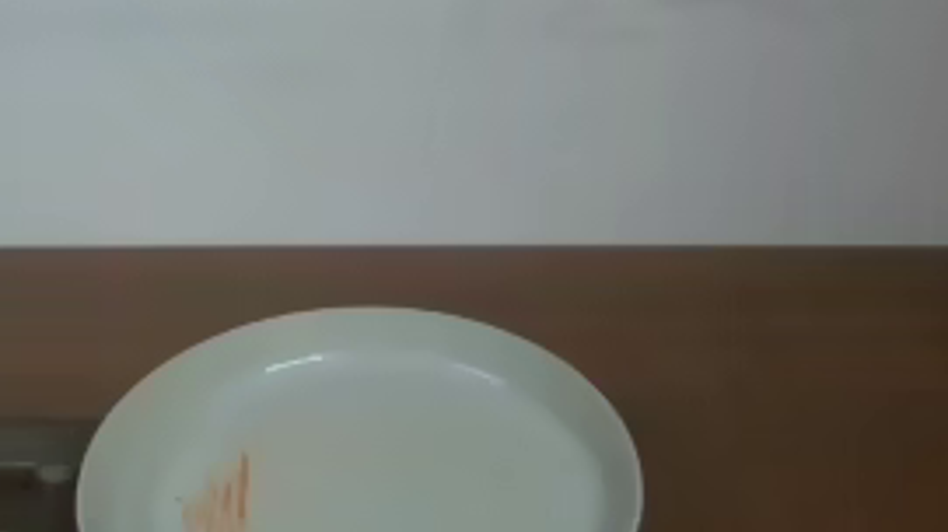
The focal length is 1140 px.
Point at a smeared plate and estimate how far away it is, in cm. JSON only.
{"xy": [365, 470], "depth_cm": 41.6}
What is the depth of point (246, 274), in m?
0.605
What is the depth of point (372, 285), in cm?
59.0
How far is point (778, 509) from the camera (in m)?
0.407
